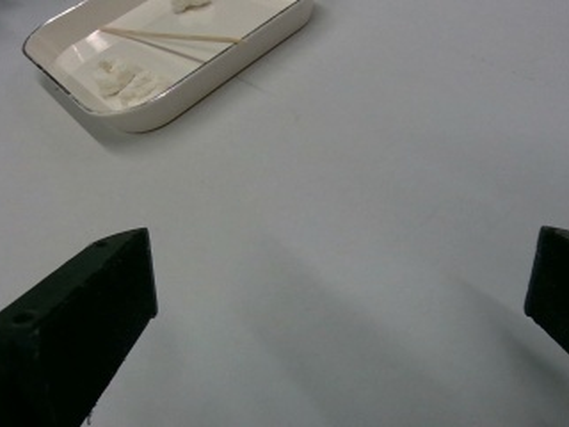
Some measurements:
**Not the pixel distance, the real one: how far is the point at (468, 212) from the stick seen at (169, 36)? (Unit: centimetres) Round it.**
21cm

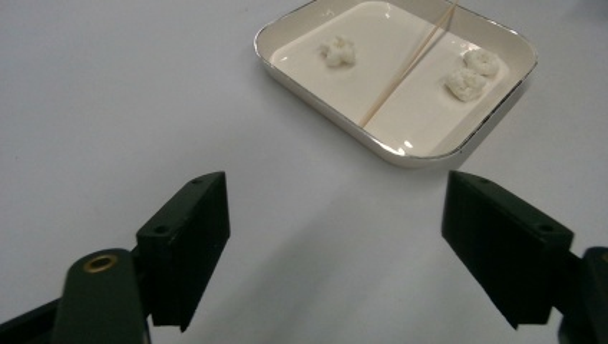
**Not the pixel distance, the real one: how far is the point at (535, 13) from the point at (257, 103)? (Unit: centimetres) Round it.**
26cm

